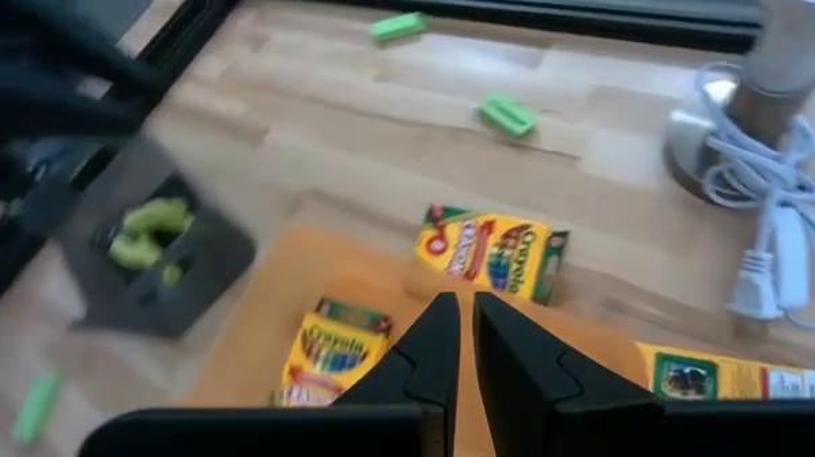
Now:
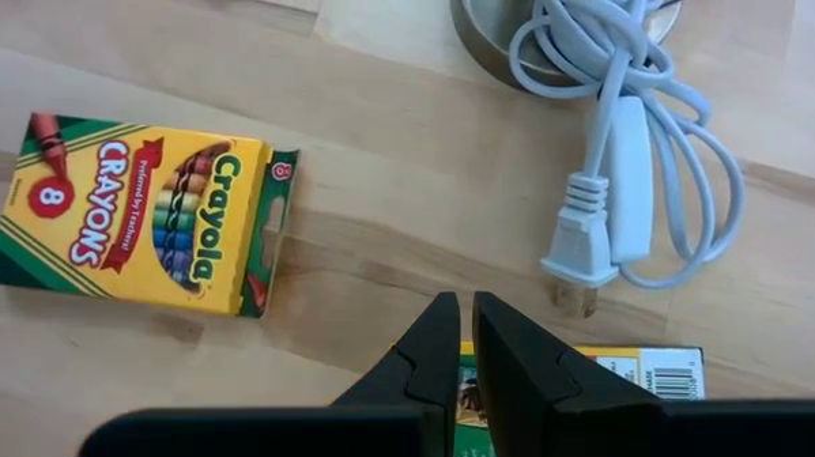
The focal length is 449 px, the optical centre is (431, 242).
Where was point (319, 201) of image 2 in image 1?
[578, 260]
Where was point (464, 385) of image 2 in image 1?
[672, 373]
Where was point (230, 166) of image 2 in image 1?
[531, 236]
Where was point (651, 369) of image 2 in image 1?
[814, 384]
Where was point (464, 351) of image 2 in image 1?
[671, 352]
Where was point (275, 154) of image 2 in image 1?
[553, 232]
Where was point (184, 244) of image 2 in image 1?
[504, 274]
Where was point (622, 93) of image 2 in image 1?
[781, 205]
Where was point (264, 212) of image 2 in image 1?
[546, 263]
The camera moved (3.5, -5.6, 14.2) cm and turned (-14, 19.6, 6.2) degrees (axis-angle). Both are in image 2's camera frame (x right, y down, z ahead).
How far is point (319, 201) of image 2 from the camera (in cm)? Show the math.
Match in image 1: (578, 260)
Lens distortion: small
Without the rotation = (578, 260) rotated by (14, -19.6, -6.2) degrees = (416, 143)
Shift in x = 416 − 319 = 97 px
Pixels from centre = 416 − 431 = -15 px
Depth = (focal length × move right − pixels from centre × move ahead) / shift = (449 × 3.5 − (-15) × 14.2) / 97 = (1571.5 − (-213)) / 97 = 1784.5 / 97 = 18.4 cm
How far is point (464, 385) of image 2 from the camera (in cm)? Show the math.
Match in image 1: (672, 373)
Lens distortion: small
Without the rotation = (672, 373) rotated by (14, -19.6, -6.2) degrees = (500, 236)
Shift in y = 236 − 385 = -149 px
Pixels from centre = 236 − 242 = -6 px
Depth = (focal length × move down − pixels from centre × move ahead) / shift = (449 × (-5.6) − (-6) × 14.2) / (-149) = (-2514.4 − (-85.2)) / (-149) = -2429.2 / (-149) = 16.3 cm
